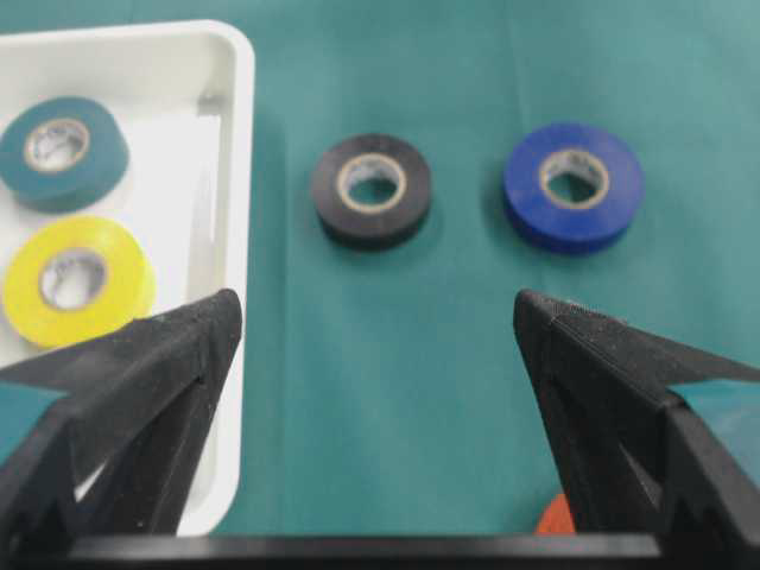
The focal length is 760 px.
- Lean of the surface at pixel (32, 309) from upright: 87 deg
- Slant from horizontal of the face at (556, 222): 1 deg
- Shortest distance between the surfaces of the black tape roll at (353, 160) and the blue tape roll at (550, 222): 40 mm
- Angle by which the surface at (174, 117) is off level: 1 deg
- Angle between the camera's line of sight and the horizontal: 65 deg
